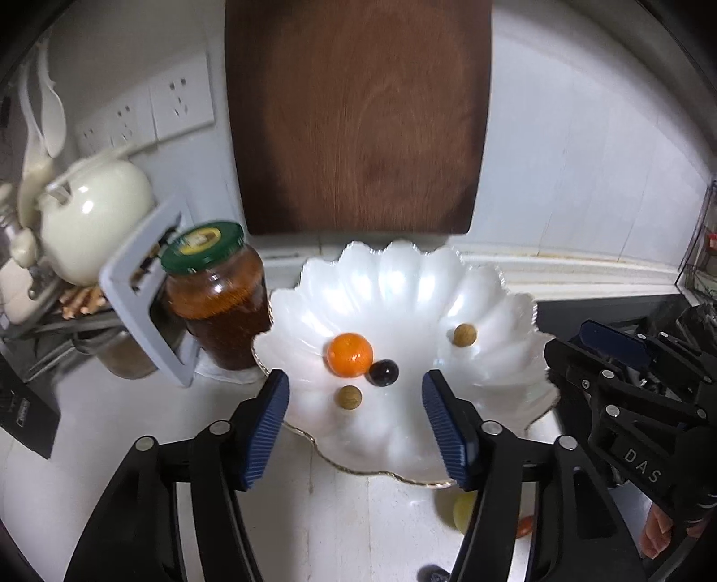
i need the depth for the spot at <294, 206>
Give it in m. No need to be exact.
Roughly 0.29 metres
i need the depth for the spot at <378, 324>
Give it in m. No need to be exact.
Roughly 0.32 metres
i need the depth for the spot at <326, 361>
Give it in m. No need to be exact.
Roughly 0.28 metres
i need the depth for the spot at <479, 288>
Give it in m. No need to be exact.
Roughly 0.31 metres
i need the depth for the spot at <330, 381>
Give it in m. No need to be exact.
Roughly 0.26 metres
